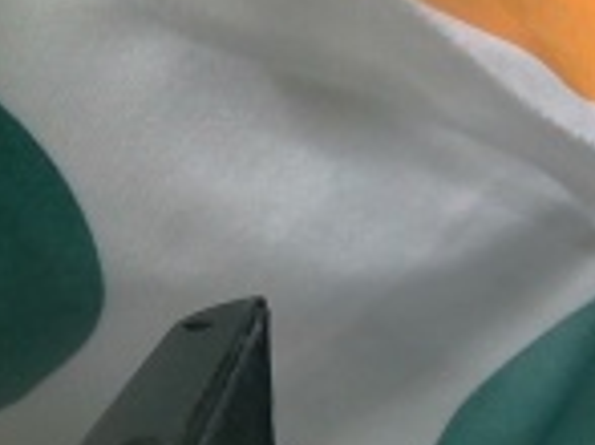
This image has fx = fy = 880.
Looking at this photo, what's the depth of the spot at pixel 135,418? 7.7 centimeters
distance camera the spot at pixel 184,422 7.6 centimeters
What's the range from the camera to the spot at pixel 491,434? 17.1 centimeters
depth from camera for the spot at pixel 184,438 7.4 centimeters
